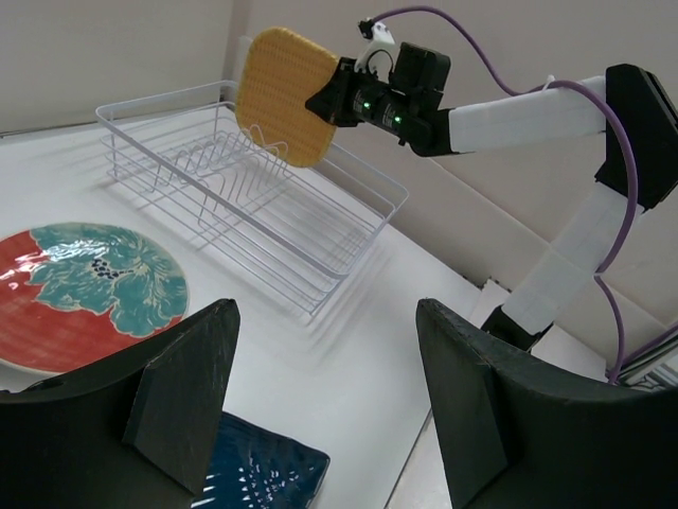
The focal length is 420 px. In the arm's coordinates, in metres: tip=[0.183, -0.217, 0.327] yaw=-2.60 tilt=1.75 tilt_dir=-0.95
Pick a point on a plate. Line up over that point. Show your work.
Plate: pixel (88, 291)
Spot straight below the gripper: below the image
Offset right in the image ≈ -0.177 m
Offset up in the image ≈ 0.231 m
Image right, in the arm's axes = (cos(yaw), sin(yaw)) = (cos(-2.60), sin(-2.60)) = (-0.857, -0.516)
Image up, in the arm's axes = (-sin(yaw), cos(yaw)) = (0.516, -0.857)
Move = offset right × image right + offset up × image up = -0.177 × (-0.857, -0.516) + 0.231 × (0.516, -0.857) = (0.271, -0.107) m
Target = tip + move = (0.183, -0.217) + (0.271, -0.107) = (0.454, -0.324) m
Length of the move = √(0.271² + (-0.107)²) = 0.291 m
Lined up to begin with (within 0.02 m)? 0.291 ≥ 0.02, so no
